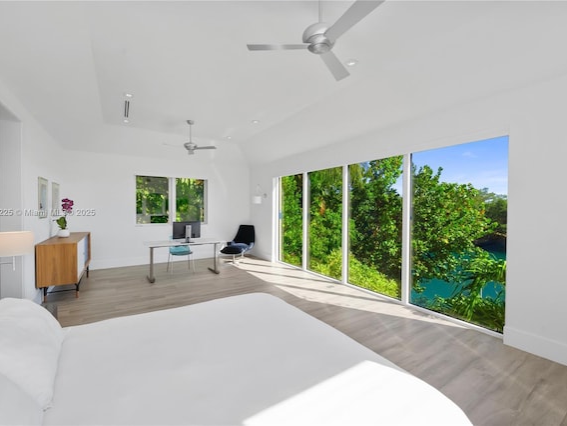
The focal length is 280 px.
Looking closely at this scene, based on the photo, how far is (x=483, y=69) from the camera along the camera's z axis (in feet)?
8.74

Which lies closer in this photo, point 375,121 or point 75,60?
point 75,60

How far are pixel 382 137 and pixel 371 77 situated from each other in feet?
3.37

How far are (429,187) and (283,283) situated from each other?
2868 millimetres

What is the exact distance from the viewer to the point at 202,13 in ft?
7.34

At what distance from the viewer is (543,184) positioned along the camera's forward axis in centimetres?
263

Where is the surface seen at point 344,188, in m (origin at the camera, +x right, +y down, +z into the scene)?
(1.10, -0.44, 4.94)

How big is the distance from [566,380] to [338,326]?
6.30ft

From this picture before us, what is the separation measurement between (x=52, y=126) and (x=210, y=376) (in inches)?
200

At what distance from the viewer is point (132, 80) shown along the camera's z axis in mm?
3465

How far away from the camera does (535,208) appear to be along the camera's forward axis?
2686mm

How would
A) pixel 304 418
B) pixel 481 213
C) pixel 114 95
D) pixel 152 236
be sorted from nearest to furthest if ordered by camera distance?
pixel 304 418, pixel 481 213, pixel 114 95, pixel 152 236

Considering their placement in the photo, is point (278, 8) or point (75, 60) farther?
point (75, 60)

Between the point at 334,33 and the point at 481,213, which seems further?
the point at 481,213

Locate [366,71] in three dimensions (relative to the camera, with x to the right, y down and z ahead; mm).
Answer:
(961, -1625, 3177)

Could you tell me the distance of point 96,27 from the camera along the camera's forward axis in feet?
7.89

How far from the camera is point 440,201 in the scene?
3631mm

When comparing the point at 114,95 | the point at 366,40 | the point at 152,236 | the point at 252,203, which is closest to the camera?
the point at 366,40

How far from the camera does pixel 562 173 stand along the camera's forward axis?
2523 millimetres

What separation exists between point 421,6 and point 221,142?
5164mm

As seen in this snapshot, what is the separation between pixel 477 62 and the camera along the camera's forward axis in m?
2.62

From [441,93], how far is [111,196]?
655 centimetres

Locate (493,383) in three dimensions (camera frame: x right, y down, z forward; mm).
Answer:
(1663, 1346, 2172)
